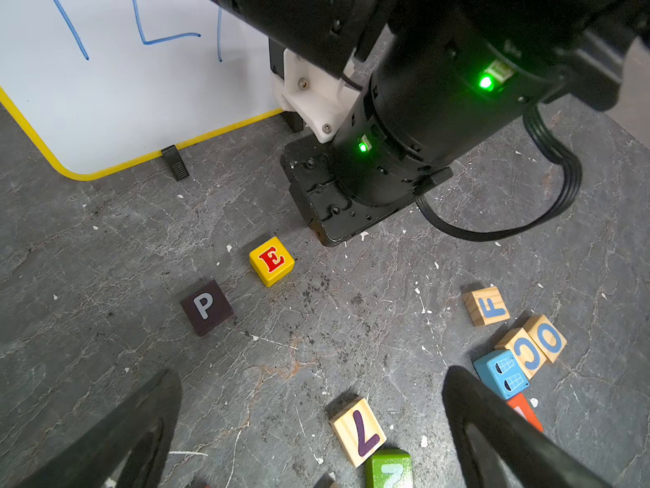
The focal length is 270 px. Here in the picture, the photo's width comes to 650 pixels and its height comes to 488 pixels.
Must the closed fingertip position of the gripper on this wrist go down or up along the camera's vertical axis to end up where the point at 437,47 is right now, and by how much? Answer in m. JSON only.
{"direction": "up", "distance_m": 0.106}

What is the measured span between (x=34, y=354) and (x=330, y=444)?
221 millimetres

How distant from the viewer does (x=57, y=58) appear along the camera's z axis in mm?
173

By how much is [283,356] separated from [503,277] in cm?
24.1

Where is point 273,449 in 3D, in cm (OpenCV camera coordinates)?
(-3.8, 13.8, 19.9)

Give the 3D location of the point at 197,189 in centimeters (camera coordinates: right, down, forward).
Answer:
(-12.6, -5.1, 26.0)

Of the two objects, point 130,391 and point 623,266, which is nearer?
point 130,391

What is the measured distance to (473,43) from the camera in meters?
0.080

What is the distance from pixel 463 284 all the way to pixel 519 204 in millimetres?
143

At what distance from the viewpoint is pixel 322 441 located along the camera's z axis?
20.8 centimetres

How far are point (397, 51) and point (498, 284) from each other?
26.8 centimetres

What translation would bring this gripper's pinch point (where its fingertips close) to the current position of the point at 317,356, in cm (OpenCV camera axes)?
(-0.3, 4.0, 13.2)

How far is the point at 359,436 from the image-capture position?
201 millimetres

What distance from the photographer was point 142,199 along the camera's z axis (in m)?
0.245

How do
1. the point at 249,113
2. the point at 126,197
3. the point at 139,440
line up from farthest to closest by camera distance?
the point at 249,113 > the point at 126,197 > the point at 139,440

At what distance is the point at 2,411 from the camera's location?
0.566 feet

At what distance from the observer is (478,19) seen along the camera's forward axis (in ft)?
0.254

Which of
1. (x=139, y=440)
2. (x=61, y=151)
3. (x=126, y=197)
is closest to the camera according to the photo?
(x=139, y=440)

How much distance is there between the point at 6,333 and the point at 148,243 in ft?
0.348

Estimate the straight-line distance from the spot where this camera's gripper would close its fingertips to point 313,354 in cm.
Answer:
13.7

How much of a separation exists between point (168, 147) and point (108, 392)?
187mm

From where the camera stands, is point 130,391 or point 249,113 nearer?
point 130,391

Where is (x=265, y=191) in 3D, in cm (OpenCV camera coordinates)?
(-6.1, -5.1, 27.6)

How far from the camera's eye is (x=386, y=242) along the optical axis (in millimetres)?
284

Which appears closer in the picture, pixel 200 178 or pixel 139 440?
pixel 139 440

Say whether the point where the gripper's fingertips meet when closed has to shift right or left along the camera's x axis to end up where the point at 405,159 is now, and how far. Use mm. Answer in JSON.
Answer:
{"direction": "right", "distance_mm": 41}

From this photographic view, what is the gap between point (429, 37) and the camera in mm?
89
